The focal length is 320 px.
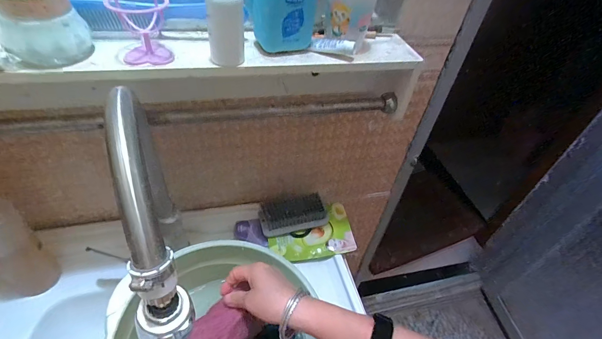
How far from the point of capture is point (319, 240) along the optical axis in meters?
0.627

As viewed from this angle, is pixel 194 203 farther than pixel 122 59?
Yes

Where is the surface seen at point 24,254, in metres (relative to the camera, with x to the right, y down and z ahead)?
(-0.407, 0.124, 0.469)

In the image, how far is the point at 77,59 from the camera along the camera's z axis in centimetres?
32.4

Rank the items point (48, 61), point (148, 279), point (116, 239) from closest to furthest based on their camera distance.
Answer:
1. point (148, 279)
2. point (48, 61)
3. point (116, 239)

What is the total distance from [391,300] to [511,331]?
0.454 meters

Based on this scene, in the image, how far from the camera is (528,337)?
117.5 centimetres

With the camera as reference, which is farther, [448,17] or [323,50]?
[448,17]

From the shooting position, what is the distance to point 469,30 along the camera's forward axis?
503mm

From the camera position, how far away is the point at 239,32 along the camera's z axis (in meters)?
0.335

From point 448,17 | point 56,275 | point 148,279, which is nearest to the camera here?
point 148,279

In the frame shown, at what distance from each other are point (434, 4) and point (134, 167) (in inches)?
17.75

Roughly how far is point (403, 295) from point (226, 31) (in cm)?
132.1

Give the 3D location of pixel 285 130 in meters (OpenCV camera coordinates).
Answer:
(-0.027, -0.068, 0.558)

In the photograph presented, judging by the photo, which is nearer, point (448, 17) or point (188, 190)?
point (448, 17)

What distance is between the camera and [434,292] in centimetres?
138.1

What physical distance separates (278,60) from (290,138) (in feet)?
0.698

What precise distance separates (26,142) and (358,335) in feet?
1.700

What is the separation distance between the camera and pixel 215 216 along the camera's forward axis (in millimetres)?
661

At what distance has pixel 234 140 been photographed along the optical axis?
544 millimetres

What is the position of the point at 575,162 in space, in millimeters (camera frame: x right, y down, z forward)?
(791, -21, 917)

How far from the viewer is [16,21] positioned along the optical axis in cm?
28.4

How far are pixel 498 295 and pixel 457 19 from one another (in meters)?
1.181
